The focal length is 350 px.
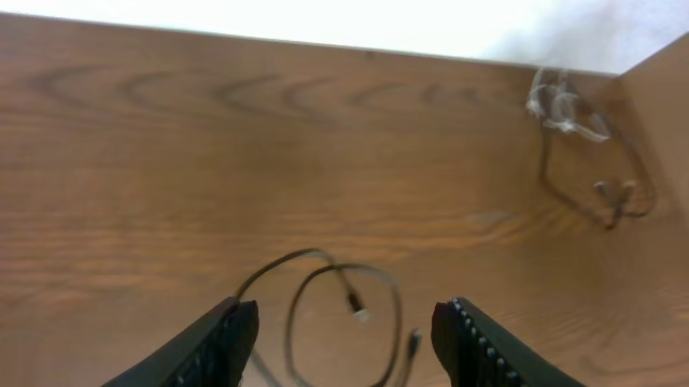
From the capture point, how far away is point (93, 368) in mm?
333

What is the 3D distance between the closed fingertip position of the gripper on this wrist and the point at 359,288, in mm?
358

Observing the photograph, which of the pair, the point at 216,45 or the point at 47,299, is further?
the point at 216,45

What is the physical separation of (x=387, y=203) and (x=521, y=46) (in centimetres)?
43.2

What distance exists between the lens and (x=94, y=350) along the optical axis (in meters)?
0.338

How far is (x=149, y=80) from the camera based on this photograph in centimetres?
44.8

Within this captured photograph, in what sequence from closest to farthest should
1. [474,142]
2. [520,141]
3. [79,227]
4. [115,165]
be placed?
[79,227], [115,165], [474,142], [520,141]

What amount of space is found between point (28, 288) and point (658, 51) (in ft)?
3.738

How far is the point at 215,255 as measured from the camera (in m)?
0.402

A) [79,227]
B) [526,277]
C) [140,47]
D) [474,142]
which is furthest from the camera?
[474,142]

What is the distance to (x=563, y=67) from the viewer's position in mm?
747

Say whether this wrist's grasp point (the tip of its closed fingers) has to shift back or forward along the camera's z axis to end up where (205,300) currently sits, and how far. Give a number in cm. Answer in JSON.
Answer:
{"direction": "forward", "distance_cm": 28.8}

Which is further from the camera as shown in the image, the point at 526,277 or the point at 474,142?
the point at 474,142

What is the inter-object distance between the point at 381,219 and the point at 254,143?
201mm

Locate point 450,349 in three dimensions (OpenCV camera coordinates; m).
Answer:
(0.027, 0.041, 0.091)

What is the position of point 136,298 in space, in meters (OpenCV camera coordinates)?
(-0.221, 0.110, 0.363)

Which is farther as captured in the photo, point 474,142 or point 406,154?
point 474,142

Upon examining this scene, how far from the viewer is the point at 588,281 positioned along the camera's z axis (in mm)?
567

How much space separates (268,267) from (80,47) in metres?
0.363

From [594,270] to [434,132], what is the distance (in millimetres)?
355

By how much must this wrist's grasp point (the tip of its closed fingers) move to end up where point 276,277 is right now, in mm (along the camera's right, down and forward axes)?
(-83, 66, 320)

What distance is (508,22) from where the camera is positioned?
0.586 meters

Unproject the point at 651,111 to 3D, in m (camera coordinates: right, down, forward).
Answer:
(0.673, -0.183, 0.764)

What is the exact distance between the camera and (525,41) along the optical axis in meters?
0.643

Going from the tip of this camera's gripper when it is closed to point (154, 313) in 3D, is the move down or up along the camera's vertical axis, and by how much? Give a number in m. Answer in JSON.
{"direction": "down", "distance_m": 0.092}

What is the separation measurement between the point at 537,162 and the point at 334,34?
0.418 m

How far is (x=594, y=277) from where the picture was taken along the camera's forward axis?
0.573 m
